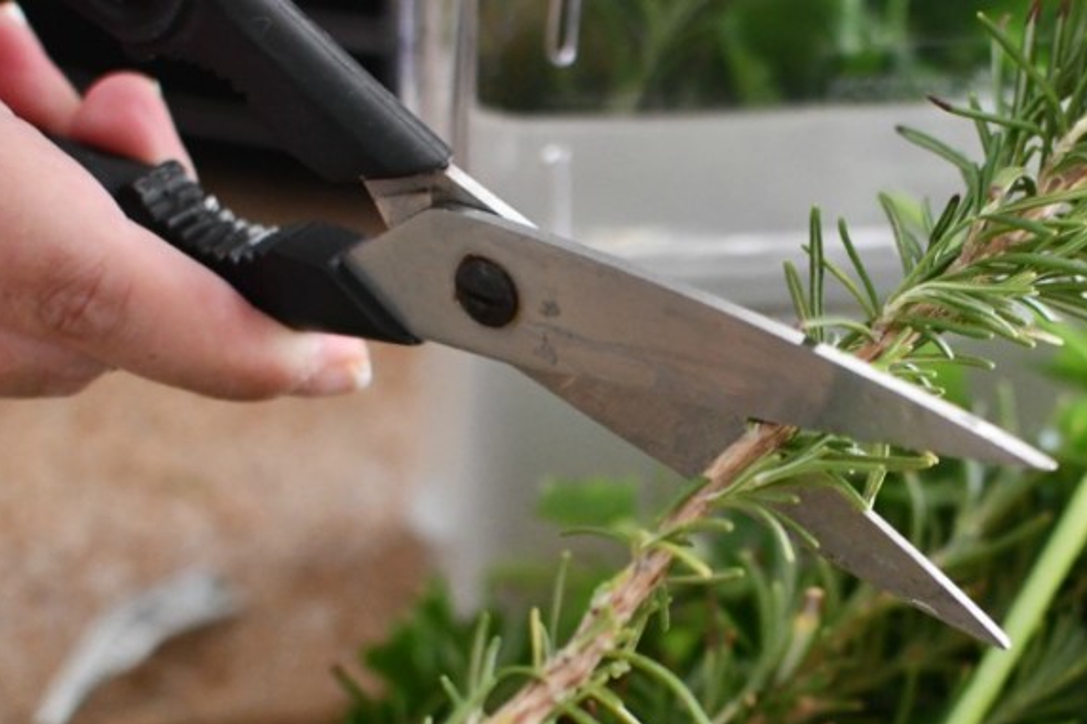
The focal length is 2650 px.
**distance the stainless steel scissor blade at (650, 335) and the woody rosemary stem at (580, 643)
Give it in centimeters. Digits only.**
4.4

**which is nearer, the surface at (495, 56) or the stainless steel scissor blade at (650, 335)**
stainless steel scissor blade at (650, 335)

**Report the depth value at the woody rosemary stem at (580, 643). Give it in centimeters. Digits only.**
35.5

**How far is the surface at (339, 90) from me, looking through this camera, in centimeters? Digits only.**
35.5

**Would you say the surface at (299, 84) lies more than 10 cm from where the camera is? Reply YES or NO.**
YES

